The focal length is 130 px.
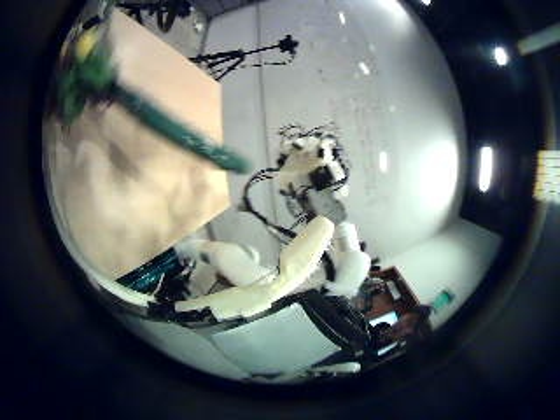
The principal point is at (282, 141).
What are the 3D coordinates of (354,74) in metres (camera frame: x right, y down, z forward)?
(0.731, -0.684, 1.141)

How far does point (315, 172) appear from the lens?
26.1cm

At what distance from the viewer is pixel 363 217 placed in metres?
1.049

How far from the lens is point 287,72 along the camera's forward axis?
1.211 metres

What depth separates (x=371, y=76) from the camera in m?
1.117

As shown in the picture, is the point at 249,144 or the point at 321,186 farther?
the point at 249,144

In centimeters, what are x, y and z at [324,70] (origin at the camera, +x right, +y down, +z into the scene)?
(42.1, -70.2, 117.5)

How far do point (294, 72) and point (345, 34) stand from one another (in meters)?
0.860

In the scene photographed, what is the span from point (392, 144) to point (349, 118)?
0.539 meters

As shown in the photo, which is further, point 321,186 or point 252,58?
point 252,58

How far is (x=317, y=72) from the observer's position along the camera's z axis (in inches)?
46.46

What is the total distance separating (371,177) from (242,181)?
121.5cm

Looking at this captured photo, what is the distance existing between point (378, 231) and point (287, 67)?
196.9 cm

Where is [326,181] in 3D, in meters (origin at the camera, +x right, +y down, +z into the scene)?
(0.090, 0.079, 0.256)

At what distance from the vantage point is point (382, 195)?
3.429 ft

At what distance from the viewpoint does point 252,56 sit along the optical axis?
1.248 meters

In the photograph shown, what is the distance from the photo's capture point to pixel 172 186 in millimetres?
406

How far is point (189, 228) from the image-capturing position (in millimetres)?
432

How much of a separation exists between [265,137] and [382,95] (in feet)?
4.103

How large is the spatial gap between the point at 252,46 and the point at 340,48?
966mm
